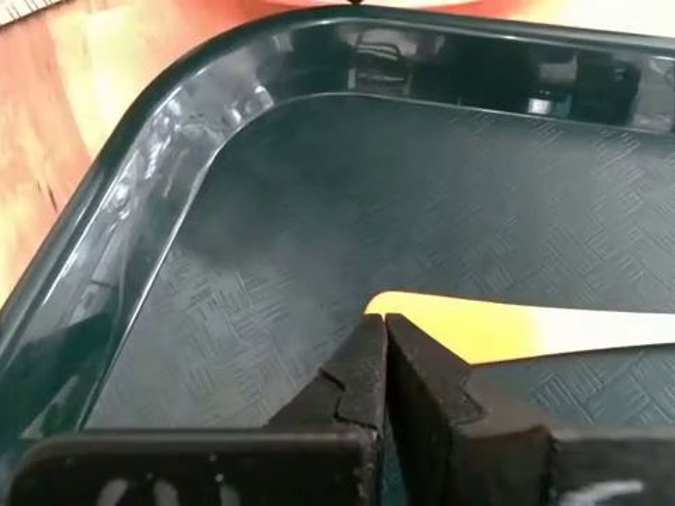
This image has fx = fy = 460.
is pixel x=100, y=131 more distant from the lens than pixel x=620, y=361
Return a boolean.
Answer:
true
Depth estimate for pixel x=238, y=51, please. Roughly is fine. Tell me briefly.
Answer:
The z-distance from the camera to pixel x=238, y=51 is 15 cm.
Pixel x=246, y=286 is how far from the camera? Roughly is fine. Tell me briefly.
Answer:
Pixel x=246, y=286 sits 13 cm from the camera.
